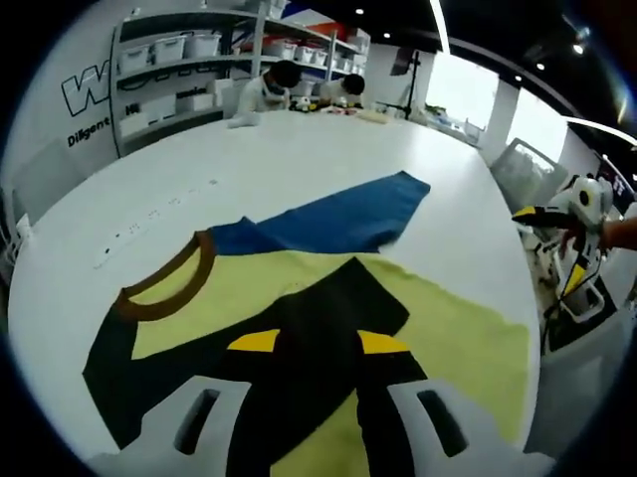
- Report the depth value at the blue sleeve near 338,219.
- Approx. 28.7 cm
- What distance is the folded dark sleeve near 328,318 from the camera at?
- Approx. 17.5 cm
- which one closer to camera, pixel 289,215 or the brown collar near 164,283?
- The brown collar near 164,283
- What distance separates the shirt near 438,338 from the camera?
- Approx. 16.5 cm
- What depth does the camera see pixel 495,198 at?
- Approx. 47.7 cm
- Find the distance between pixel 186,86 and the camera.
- Approx. 157.4 cm
